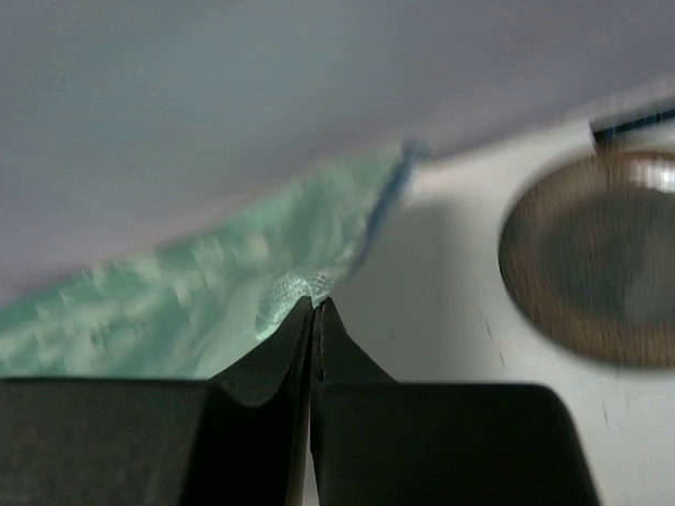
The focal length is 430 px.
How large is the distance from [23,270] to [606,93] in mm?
1005

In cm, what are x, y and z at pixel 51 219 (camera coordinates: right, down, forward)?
(-45.1, -5.3, 66.4)

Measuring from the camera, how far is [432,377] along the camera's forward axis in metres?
0.483

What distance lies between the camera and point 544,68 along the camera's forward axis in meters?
0.472

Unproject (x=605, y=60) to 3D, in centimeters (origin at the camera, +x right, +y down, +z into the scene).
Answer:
(29.6, -21.3, 47.0)

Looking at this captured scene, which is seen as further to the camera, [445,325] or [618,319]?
[445,325]

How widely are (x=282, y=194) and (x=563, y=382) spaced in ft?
1.455

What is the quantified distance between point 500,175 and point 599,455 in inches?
12.95

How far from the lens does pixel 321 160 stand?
58.4cm

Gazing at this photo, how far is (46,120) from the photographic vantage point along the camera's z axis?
0.484 meters

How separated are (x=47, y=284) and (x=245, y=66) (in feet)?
2.344

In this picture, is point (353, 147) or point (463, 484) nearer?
point (463, 484)

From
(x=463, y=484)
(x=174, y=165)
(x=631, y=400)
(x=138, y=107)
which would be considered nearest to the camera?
(x=463, y=484)

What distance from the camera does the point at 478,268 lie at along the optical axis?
51.1cm

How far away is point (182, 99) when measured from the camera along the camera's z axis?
18.64 inches

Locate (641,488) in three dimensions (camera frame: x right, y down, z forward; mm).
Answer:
(269, 208, 373)

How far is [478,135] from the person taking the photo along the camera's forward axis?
22.16 inches

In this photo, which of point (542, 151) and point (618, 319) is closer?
point (618, 319)

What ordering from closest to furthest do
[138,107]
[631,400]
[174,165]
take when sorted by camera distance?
[631,400], [138,107], [174,165]

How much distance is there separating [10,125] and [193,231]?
0.293 meters

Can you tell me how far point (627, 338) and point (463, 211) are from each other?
0.229 metres

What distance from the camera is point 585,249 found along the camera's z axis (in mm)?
463

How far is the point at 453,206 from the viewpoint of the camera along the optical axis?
55.8 cm
